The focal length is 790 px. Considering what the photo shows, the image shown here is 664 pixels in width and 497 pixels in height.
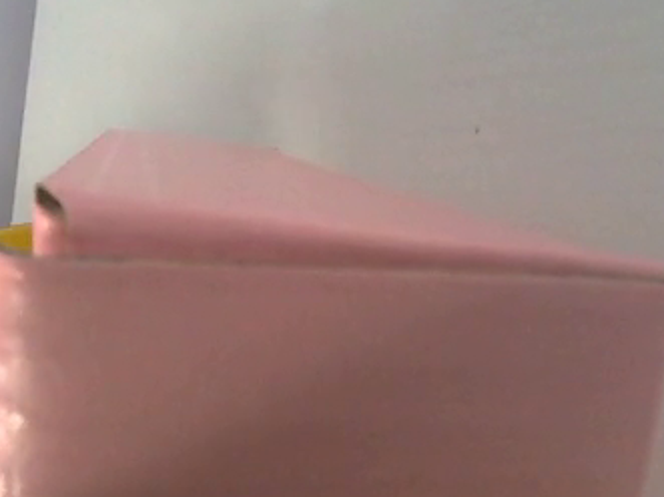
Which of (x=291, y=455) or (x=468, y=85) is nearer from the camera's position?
(x=291, y=455)

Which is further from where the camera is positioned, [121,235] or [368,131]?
[368,131]

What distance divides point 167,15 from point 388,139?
19.5 centimetres

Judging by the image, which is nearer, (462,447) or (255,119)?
(462,447)

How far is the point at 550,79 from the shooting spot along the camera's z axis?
0.565ft

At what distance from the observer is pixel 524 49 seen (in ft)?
0.588

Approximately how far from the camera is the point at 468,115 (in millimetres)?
192

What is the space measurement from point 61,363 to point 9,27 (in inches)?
27.76

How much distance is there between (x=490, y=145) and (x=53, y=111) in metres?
0.438

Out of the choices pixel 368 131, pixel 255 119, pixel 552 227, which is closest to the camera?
pixel 552 227

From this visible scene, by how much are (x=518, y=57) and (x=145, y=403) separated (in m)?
0.152

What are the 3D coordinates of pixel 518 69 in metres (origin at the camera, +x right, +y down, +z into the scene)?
(0.041, -0.039, 0.180)

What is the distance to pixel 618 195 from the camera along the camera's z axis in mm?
154

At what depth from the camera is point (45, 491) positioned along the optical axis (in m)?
0.047

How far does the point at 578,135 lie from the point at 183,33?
230 mm

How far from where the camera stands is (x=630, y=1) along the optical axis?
158 millimetres

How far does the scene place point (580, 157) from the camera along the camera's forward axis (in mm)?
163

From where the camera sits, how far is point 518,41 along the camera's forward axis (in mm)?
181

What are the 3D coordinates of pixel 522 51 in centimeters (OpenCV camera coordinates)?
(4.2, -4.3, 18.0)

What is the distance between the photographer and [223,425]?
0.049 metres

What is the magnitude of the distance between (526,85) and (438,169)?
0.031 meters

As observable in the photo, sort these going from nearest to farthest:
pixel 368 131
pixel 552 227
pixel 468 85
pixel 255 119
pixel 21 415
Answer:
1. pixel 21 415
2. pixel 552 227
3. pixel 468 85
4. pixel 368 131
5. pixel 255 119

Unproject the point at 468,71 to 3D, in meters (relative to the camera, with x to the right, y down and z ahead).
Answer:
(0.032, -0.042, 0.194)
